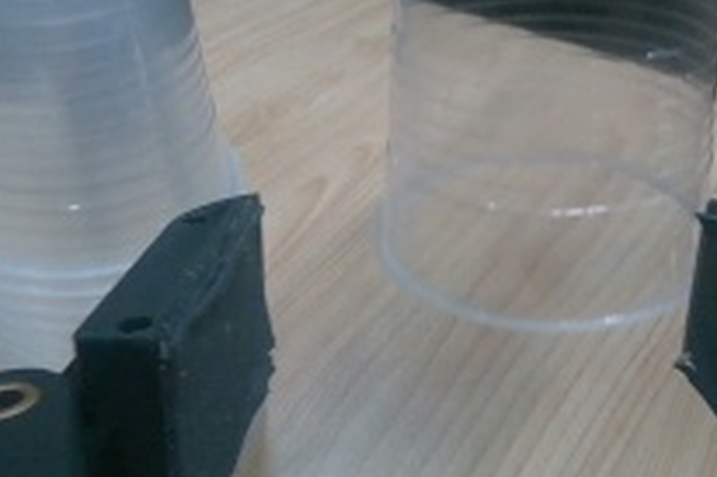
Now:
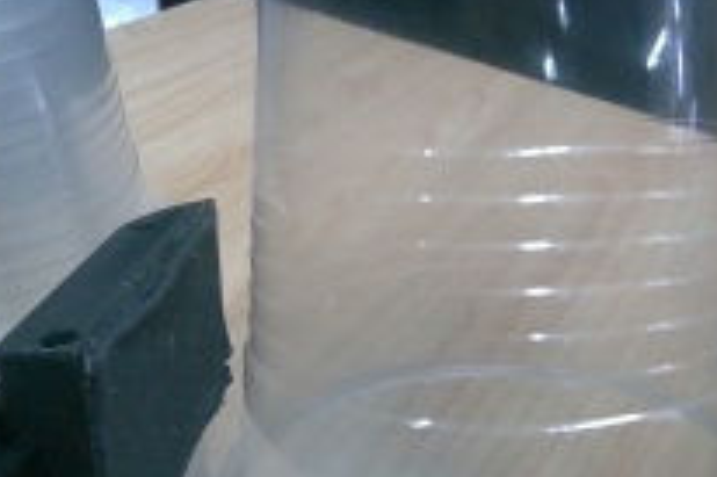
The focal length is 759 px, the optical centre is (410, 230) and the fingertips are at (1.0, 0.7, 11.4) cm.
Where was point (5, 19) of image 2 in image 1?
out of view
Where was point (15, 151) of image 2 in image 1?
[113, 96]
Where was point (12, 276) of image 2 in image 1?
[106, 210]
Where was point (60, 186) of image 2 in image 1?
[151, 128]
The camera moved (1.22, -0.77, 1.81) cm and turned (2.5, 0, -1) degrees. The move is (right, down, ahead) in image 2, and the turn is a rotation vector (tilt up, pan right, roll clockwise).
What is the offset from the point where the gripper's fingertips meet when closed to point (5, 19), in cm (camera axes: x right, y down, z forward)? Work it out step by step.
Match in image 1: out of view, so can't triangulate
Estimated depth ≈ 12.5 cm
Right of the camera = (x − centre x) × depth ÷ focal length = (5 − 410) × 12.5 ÷ 759 = -6.7 cm
Down from the camera = (y − centre y) × depth ÷ focal length = (19 − 230) × 12.5 ÷ 759 = -3.5 cm
Offset = (right, down, depth) − fingertips = (-6.7, -3.5, 12.5) − (1.0, 0.7, 11.4) = (-7.7, -4.2, 1.1) cm
Between the fingers? no
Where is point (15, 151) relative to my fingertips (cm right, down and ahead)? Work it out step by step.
Match in image 1: (113, 96)
Lens distortion: small
Without the rotation = (113, 96) rotated by (-2.5, 0, 1) degrees = (117, 125)
Disparity in x = 117 − 15 = 102 px
Pixels from centre = 117 − 410 = -293 px
Depth = (focal length × move right − pixels from centre × move ahead) ÷ disparity = (759 × 1.22 − (-293) × 1.81) ÷ 102 = (925.98 − (-530.33)) ÷ 102 = 1456.31 ÷ 102 = 14.3 cm
Right of the camera = (x − centre x) × depth ÷ focal length = (15 − 410) × 14.3 ÷ 759 = -7.4 cm
Down from the camera = (y − centre y) × depth ÷ focal length = (151 − 230) × 14.3 ÷ 759 = -1.5 cm
Offset = (right, down, depth) − fingertips = (-7.4, -1.5, 14.3) − (1.0, 0.7, 11.4) = (-8.4, -2.2, 2.9) cm
Between the fingers? no
